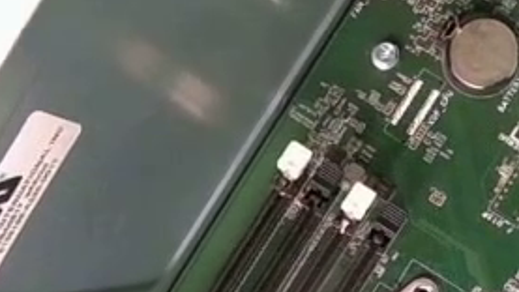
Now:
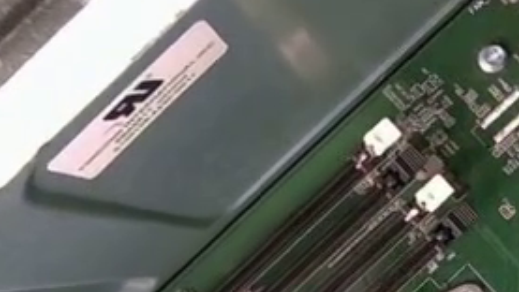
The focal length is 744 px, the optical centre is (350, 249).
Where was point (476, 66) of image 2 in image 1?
[372, 67]
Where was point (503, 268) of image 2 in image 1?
[448, 255]
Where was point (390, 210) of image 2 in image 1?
[325, 227]
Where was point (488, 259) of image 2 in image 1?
[431, 249]
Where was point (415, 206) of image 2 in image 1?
[344, 218]
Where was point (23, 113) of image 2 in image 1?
out of view
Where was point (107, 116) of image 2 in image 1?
out of view
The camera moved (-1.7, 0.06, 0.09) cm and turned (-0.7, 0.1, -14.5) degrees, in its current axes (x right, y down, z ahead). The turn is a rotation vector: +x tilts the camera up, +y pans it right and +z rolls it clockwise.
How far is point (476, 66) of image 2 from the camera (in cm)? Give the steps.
Match in image 1: (372, 67)
Lens distortion: small
Without the rotation = (372, 67) rotated by (0.7, -0.1, 14.5) degrees = (417, 69)
Parallax in x = 417 − 476 = -59 px
Pixels from centre = 417 − 350 = 67 px
Depth = (focal length × move right − pixels from centre × move ahead) / parallax = (744 × (-1.7) − 67 × 0.09) / (-59) = (-1264.8 − 6.03) / (-59) = -1270.83 / (-59) = 21.5 cm
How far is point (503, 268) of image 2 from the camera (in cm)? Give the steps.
Match in image 1: (448, 255)
Lens distortion: small
Without the rotation = (448, 255) rotated by (0.7, -0.1, 14.5) degrees = (443, 270)
Parallax in x = 443 − 503 = -60 px
Pixels from centre = 443 − 350 = 93 px
Depth = (focal length × move right − pixels from centre × move ahead) / parallax = (744 × (-1.7) − 93 × 0.09) / (-60) = (-1264.8 − 8.37) / (-60) = -1273.17 / (-60) = 21.2 cm
